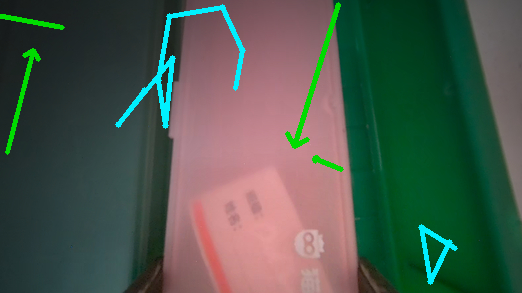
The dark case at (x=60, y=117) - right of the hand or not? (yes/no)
No.

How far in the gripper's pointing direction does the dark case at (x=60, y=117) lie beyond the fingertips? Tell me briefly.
1.3 inches.

